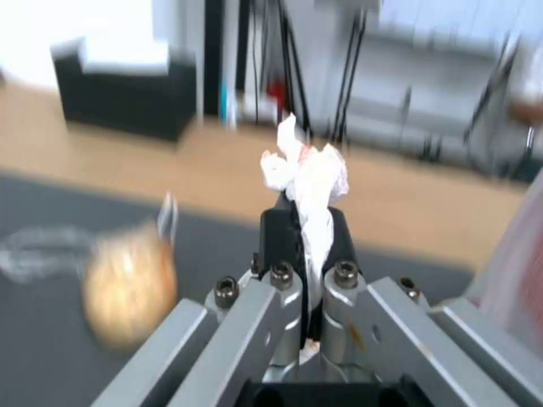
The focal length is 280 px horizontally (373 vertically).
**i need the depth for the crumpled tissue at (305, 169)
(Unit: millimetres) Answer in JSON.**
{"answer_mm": 127}

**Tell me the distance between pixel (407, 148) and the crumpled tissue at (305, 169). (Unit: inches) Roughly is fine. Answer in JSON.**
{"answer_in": 124}

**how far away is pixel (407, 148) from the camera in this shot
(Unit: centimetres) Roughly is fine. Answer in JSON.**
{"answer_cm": 291}

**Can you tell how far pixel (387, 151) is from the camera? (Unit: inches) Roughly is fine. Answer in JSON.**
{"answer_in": 110}

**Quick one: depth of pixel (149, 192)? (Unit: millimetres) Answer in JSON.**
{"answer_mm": 375}

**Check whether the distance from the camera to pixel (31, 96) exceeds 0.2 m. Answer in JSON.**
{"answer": true}

